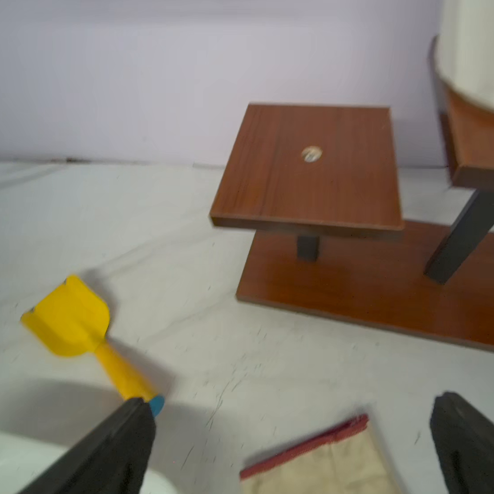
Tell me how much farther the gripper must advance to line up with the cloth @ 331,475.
about 0.088 m
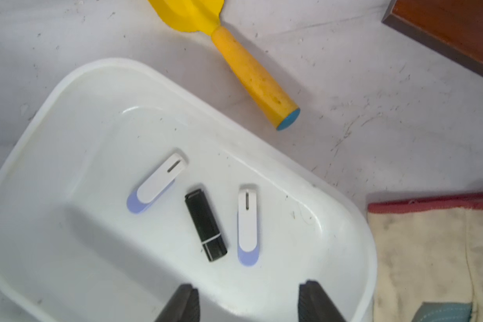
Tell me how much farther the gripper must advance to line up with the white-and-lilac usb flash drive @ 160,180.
about 0.133 m
